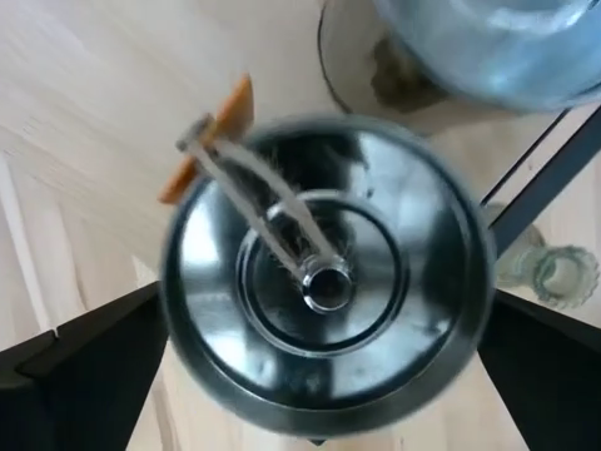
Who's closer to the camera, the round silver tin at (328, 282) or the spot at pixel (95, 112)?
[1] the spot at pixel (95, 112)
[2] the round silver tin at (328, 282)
2
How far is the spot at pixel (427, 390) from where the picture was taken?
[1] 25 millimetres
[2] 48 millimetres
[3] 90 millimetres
3
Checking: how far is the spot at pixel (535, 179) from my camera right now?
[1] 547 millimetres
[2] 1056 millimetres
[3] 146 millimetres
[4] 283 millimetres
3
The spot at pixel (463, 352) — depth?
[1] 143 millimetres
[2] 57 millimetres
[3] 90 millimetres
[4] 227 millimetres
3
